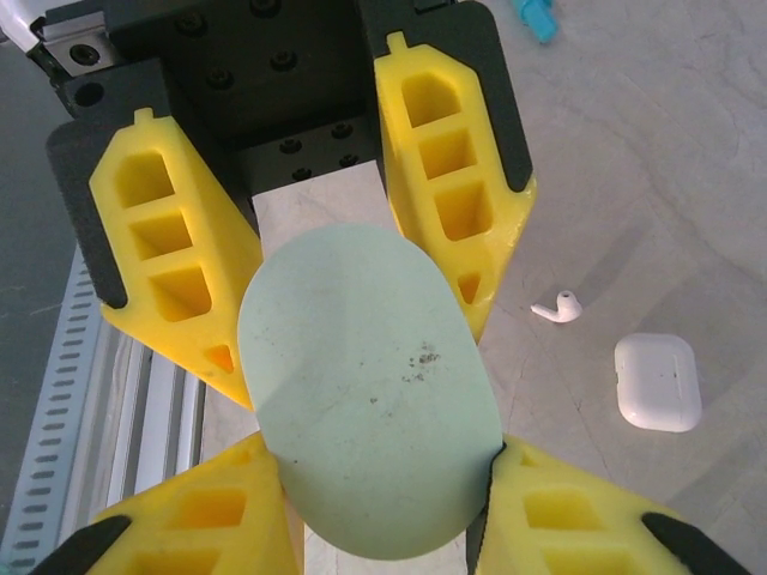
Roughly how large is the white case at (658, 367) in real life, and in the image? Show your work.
True size ≈ 5.9 cm
Edges: (658, 333), (658, 430)
Size in pixels = 430 − 333 = 97 px
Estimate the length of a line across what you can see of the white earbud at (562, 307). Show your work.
True size ≈ 2.4 cm
Edges: (544, 317), (577, 301)
Size in pixels = √((577 − 544)² + (317 − 301)²) = 37 px
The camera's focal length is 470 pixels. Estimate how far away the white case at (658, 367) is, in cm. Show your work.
Depth = focal length × true size / size in pixels = 470 × 5.9 / 97 = 28.6 cm
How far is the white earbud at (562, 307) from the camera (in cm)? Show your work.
Depth = focal length × true size / size in pixels = 470 × 2.4 / 37 = 30.5 cm
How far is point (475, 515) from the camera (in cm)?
6.7
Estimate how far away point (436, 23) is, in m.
0.09
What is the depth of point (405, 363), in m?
0.08
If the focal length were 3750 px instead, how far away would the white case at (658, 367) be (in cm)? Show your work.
Depth = focal length × true size / size in pixels = 3750 × 5.9 / 97 = 228.1 cm
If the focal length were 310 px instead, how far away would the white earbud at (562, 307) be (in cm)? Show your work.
Depth = focal length × true size / size in pixels = 310 × 2.4 / 37 = 20.1 cm
